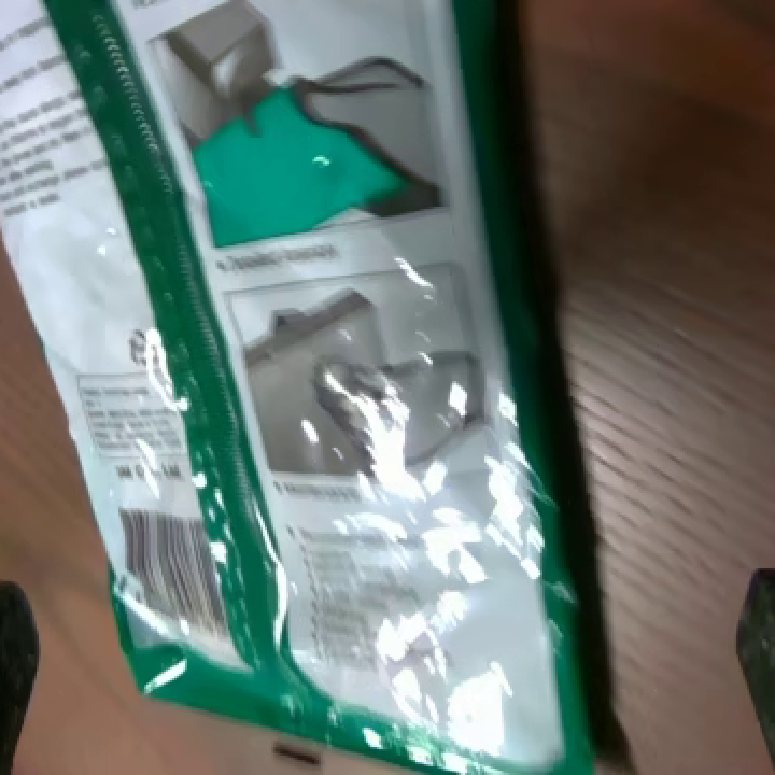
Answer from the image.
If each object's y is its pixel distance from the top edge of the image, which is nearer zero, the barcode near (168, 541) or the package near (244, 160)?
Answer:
The package.
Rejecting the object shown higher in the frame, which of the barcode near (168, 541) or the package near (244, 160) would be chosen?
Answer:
The barcode.
